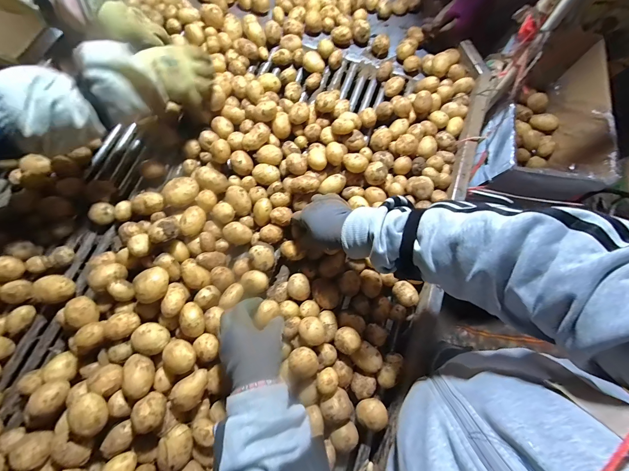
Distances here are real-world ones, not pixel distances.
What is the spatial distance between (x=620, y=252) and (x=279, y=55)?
743 mm

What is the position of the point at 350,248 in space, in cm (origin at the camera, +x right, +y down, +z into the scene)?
(5.3, 2.0, 41.2)

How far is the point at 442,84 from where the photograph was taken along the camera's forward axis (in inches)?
27.21

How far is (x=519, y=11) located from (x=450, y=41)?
179 millimetres

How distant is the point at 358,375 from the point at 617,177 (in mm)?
690

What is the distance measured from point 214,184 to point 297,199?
0.17m

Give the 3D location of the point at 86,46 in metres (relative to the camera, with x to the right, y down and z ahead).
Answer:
(-0.346, -0.286, 0.421)

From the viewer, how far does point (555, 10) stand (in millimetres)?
501

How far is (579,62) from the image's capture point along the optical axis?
800 mm

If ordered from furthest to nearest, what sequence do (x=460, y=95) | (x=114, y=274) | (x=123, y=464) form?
1. (x=460, y=95)
2. (x=114, y=274)
3. (x=123, y=464)

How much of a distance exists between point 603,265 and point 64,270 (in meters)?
0.79

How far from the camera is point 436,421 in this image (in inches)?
11.62

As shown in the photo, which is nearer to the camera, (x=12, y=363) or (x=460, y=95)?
(x=12, y=363)

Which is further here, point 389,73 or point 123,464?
point 389,73

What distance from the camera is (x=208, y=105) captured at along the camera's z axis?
61.8 centimetres

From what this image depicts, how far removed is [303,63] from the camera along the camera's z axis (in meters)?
0.69

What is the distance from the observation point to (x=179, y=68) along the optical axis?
0.50 meters

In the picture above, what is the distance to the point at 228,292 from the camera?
522mm

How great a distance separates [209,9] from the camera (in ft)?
2.20

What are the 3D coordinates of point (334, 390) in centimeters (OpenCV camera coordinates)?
(3.2, 25.4, 45.3)

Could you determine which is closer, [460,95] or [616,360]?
[616,360]

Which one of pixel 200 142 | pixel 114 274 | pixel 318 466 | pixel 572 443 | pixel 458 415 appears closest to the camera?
pixel 572 443

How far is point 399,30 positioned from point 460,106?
30.2 centimetres
